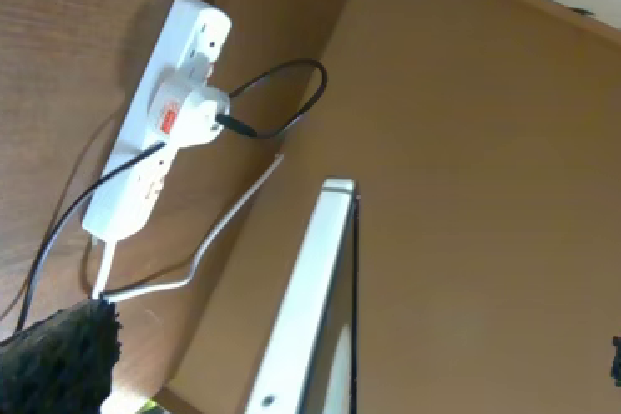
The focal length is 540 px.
if the hand moves 20 cm straight ahead, does it still fall short of the white adapter at (174,106)
(A) Yes (B) No
Answer: (A) Yes
For alignment with the white adapter at (174,106), would you move the gripper left or right?
(A) left (B) right
Answer: (A) left
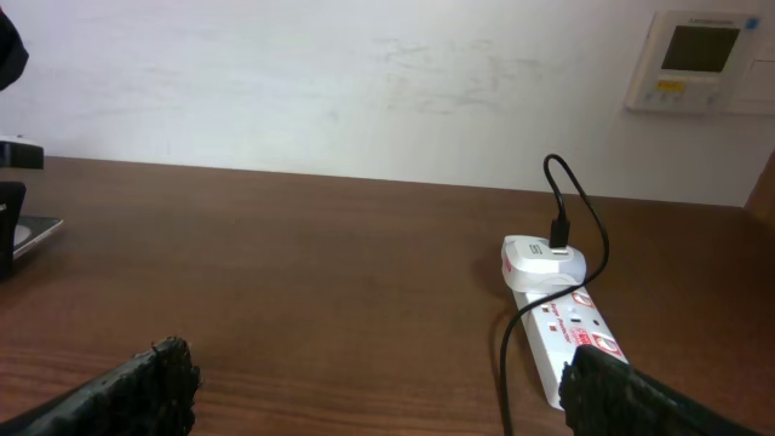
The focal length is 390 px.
if the hand moves 60 cm straight ahead, does it still fall short of the white adapter at (541,270)
(A) No (B) Yes
Answer: (A) No
For alignment with the white adapter at (541,270), would you move the gripper left or right?
(A) left (B) right
Answer: (B) right
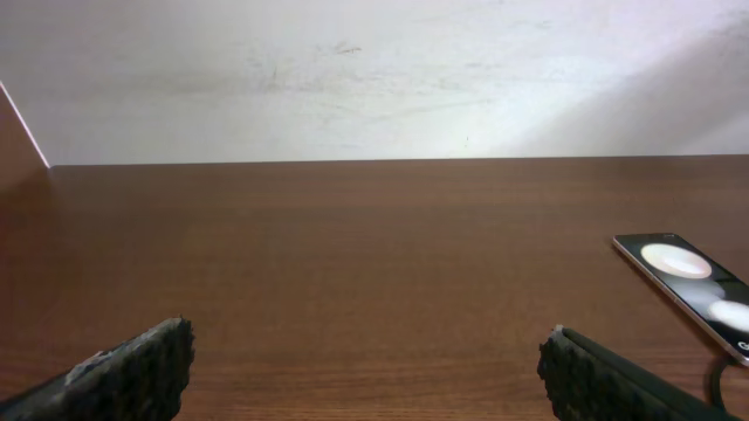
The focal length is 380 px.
if the hand moves 9 cm straight ahead, does it still fall short of the phone at (695,281)
(A) No (B) Yes
Answer: (B) Yes
For alignment with the phone at (695,281), would you move the gripper left or right?
(A) left (B) right
Answer: (B) right
